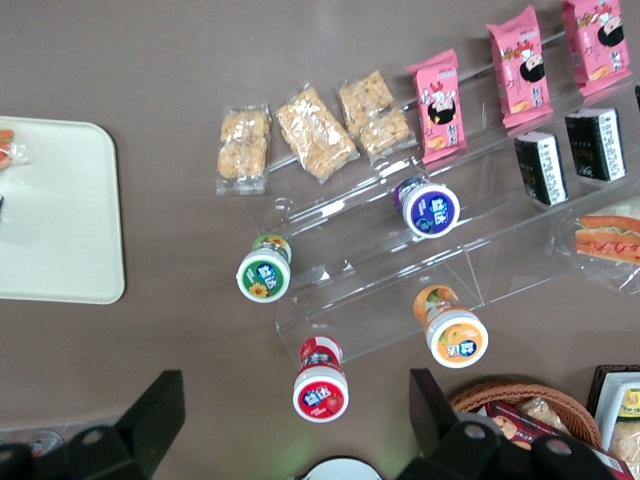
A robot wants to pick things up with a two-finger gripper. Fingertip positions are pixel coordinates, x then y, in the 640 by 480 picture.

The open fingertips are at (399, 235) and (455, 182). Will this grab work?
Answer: Yes

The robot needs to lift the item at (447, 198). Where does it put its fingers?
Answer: [[404, 235], [447, 177]]

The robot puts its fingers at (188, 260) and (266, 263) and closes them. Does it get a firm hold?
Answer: No

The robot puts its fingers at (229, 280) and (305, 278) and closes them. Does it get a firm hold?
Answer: Yes

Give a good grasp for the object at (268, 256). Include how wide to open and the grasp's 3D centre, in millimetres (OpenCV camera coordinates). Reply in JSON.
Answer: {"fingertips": [[234, 256], [297, 280]], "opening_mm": 76, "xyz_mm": [-65, 32, 435]}

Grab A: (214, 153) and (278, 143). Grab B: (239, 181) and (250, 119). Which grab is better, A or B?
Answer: A

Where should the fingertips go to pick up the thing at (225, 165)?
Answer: [[214, 149], [276, 151]]

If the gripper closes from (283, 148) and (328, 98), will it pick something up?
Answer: Yes

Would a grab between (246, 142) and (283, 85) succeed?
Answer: No

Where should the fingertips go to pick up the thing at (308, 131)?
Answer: [[293, 161], [337, 112]]

